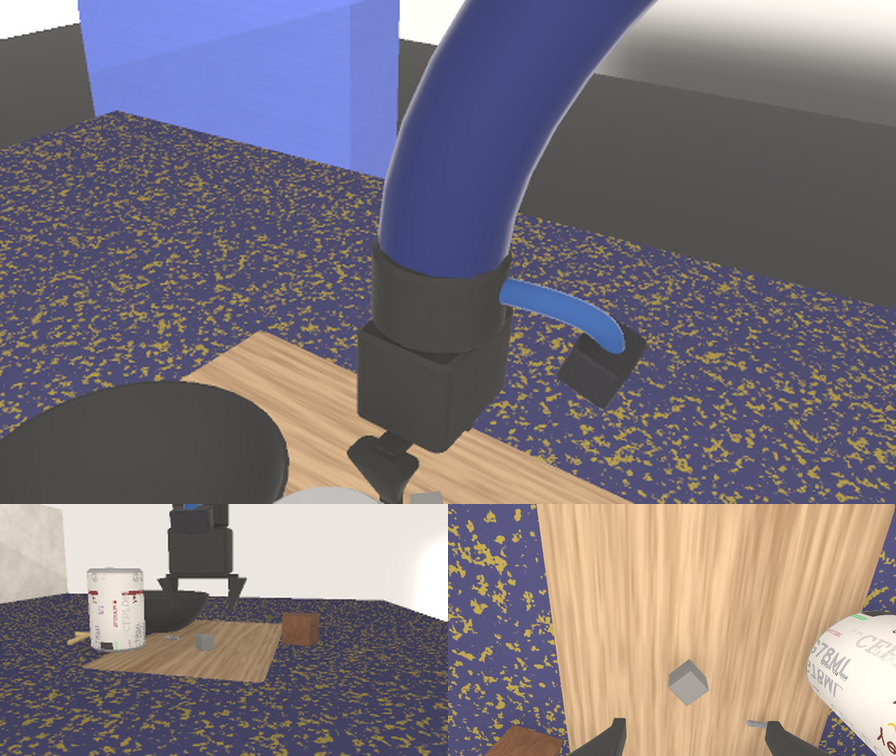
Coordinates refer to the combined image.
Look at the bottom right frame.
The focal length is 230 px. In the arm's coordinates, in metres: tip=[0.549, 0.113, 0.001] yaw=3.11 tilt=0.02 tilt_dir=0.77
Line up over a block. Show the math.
Block: pixel (688, 682)
Going straight down, the gripper lands at: (691, 689)
Error right in the image ≈ -0.002 m
Error up in the image ≈ 0.005 m
Image right, in the arm's axes = (cos(yaw), sin(yaw)) = (cos(3.11), sin(3.11)) = (-1.000, 0.032)
Image up, in the arm's axes = (-sin(yaw), cos(yaw)) = (-0.032, -1.000)
Move = error right * image right + error up * image up = -0.002 * (-1.000, 0.032) + 0.005 * (-0.032, -1.000) = (0.002, -0.005) m
New position = tip + move = (0.549, 0.113) + (0.002, -0.005) = (0.551, 0.108) m
Distance to move = sqrt(0.002^2 + (-0.005)^2) = 0.005 m
Lined up before the move (within 0.02 m)? 0.005 < 0.02, so yes
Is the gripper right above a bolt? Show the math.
Bolt: pixel (757, 724)
Going straight down, the gripper lands at: (691, 689)
Error right in the image ≈ 0.054 m
Error up in the image ≈ -0.039 m
Image right, in the arm's axes = (cos(yaw), sin(yaw)) = (cos(3.11), sin(3.11)) = (-1.000, 0.032)
Image up, in the arm's axes = (-sin(yaw), cos(yaw)) = (-0.032, -1.000)
Move = error right * image right + error up * image up = 0.054 * (-1.000, 0.032) + (-0.039) * (-0.032, -1.000) = (-0.053, 0.041) m
New position = tip + move = (0.549, 0.113) + (-0.053, 0.041) = (0.496, 0.154) m
Distance to move = sqrt((-0.053)^2 + 0.041^2) = 0.067 m
Lined up (within 0.02 m)? 0.067 >= 0.02, so no
